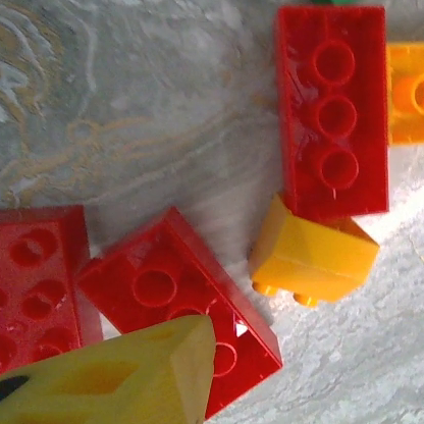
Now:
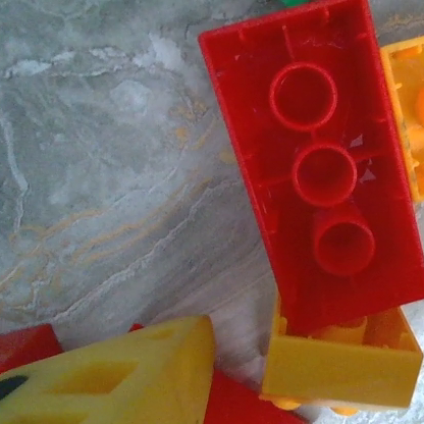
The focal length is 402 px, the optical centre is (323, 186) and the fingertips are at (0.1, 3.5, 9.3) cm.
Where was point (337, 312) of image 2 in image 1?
[325, 212]
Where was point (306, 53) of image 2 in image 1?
[341, 36]
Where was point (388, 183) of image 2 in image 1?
[374, 131]
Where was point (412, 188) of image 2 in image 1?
[389, 137]
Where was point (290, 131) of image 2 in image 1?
[321, 84]
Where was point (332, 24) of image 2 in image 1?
[360, 23]
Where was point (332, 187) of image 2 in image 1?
[339, 126]
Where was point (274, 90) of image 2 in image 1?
[317, 54]
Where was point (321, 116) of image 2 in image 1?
[342, 78]
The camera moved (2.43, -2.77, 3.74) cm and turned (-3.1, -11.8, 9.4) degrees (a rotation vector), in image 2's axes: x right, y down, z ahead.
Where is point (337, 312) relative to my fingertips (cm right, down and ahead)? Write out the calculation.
In image 1: (325, 212)
Lens distortion: small
Corrected for the turn = (325, 212) rotated by (3.1, 11.8, -9.4) degrees = (411, 183)
Parallax in y = 183 − 312 = -129 px
Pixels from centre = 183 − 186 = -3 px
Depth = (focal length × move down − pixels from centre × move ahead) ÷ parallax = (402 × (-2.77) − (-3) × 3.74) ÷ (-129) = (-1113.54 − (-11.22)) ÷ (-129) = -1102.32 ÷ (-129) = 8.5 cm
Right of the camera = (x − centre x) × depth ÷ focal length = (337 − 323) × 8.5 ÷ 402 = 0.3 cm
Down from the camera = (y − centre y) × depth ÷ focal length = (312 − 186) × 8.5 ÷ 402 = 2.7 cm
From the fingertips = (right, down, depth) − fingertips = (0.3, 2.7, 8.5) − (0.1, 3.5, 9.3) = (0.2, -0.8, -0.8) cm
Would closing now pinch that exact spot? maybe
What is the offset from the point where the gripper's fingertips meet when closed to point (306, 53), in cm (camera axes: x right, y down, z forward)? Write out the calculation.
In image 1: (341, 36)
Lens distortion: small
Corrected for the turn = (341, 36) rotated by (3.1, 11.8, -9.4) degrees = (399, -1)
Parallax in x = 399 − 306 = 93 px
Pixels from centre = 399 − 323 = 76 px
Depth = (focal length × move right − pixels from centre × move ahead) ÷ parallax = (402 × 2.43 − 76 × 3.74) ÷ 93 = (976.86 − 284.24) ÷ 93 = 692.62 ÷ 93 = 7.4 cm
Right of the camera = (x − centre x) × depth ÷ focal length = (306 − 323) × 7.4 ÷ 402 = -0.3 cm
Down from the camera = (y − centre y) × depth ÷ focal length = (53 − 186) × 7.4 ÷ 402 = -2.4 cm
From the fingertips = (right, down, depth) − fingertips = (-0.3, -2.4, 7.4) − (0.1, 3.5, 9.3) = (-0.4, -5.9, -1.9) cm
Would closing now pinch that exact spot? no
